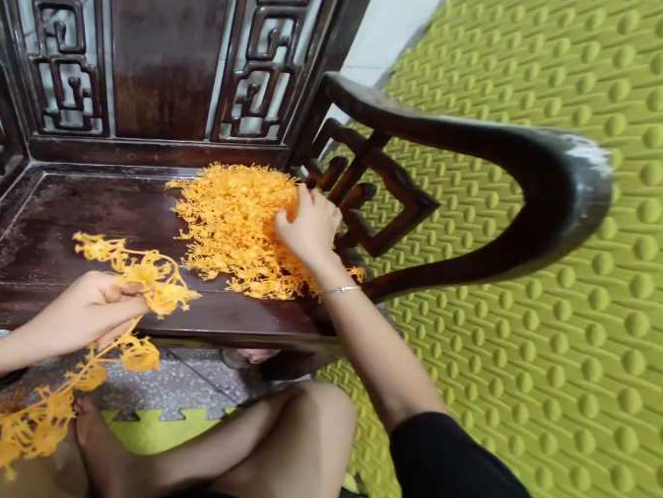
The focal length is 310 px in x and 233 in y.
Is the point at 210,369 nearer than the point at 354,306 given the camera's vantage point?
No

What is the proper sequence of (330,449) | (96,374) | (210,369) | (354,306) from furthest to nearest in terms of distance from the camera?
(210,369), (330,449), (354,306), (96,374)

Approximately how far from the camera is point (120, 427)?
0.436m

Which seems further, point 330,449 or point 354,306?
point 330,449

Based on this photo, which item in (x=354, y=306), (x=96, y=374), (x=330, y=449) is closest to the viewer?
(x=96, y=374)

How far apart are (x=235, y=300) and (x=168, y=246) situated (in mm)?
151

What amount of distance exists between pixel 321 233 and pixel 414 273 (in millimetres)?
109

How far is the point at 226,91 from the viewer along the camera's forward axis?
538 mm

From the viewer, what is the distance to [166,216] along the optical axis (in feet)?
1.577

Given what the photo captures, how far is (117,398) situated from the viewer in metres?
0.475

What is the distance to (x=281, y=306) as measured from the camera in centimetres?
42.1

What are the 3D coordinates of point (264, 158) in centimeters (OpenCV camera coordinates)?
(-12.4, -24.9, 67.8)

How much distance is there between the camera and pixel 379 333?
369 millimetres

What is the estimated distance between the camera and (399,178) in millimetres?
452

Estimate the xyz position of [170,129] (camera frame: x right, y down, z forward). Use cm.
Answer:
(-27.3, -30.7, 54.3)

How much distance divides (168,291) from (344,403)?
493 millimetres

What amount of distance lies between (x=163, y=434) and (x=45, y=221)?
1.752 ft

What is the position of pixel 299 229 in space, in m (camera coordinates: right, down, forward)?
(-0.035, -0.033, 0.421)

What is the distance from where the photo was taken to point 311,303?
0.452m

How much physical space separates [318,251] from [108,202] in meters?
0.367

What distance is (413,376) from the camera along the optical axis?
13.83 inches

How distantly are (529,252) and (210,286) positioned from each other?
0.948 ft
